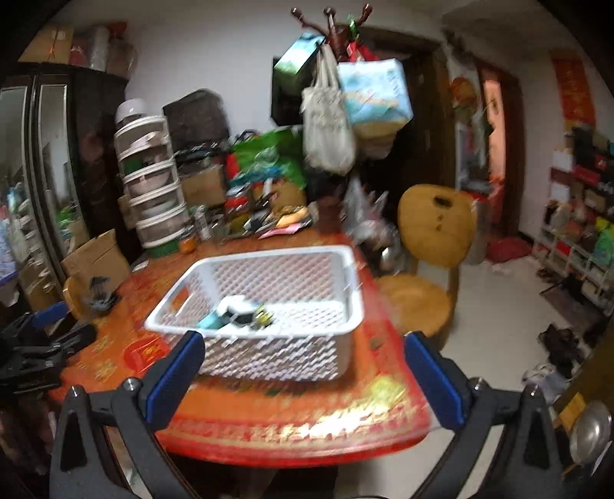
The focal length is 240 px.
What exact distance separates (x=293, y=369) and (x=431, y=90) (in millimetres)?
2371

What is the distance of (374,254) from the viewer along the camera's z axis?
3.820ft

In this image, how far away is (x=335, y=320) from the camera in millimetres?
423

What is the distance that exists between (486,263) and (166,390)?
2470mm

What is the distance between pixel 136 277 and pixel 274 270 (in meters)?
0.65

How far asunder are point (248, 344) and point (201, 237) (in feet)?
2.56

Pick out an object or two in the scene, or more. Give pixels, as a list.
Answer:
- basket (345, 303)

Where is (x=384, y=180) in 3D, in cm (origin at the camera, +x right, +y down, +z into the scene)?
(40.9, -42.8, 110.3)

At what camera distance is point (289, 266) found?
1.478 ft

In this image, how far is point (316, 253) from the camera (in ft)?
1.42

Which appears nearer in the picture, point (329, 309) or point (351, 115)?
point (329, 309)

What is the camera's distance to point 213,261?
0.46 metres

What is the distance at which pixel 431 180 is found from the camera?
190.8 centimetres

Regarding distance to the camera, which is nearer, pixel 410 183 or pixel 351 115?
pixel 351 115

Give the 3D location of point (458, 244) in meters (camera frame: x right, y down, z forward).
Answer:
(0.640, -0.083, 0.831)

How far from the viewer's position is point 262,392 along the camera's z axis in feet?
1.04

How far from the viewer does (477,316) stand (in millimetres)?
1259

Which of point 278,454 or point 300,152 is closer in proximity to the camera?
point 278,454
